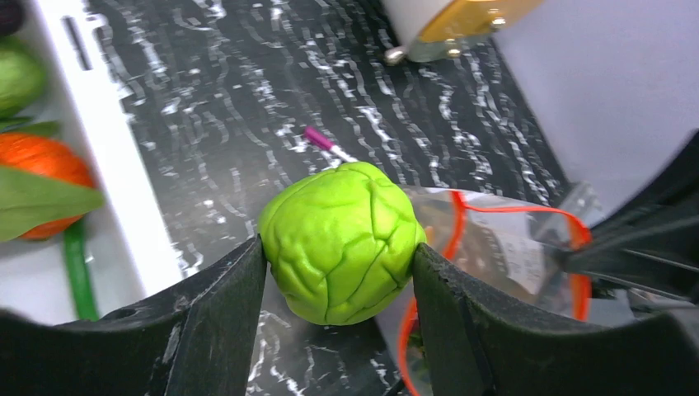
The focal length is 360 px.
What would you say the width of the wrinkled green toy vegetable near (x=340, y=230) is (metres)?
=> about 0.057 metres
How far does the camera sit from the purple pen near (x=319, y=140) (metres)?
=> about 0.453 metres
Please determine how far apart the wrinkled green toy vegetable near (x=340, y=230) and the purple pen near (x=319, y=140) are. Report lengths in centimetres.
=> about 34.1 centimetres
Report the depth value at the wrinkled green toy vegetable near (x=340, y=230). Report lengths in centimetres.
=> about 12.4 centimetres
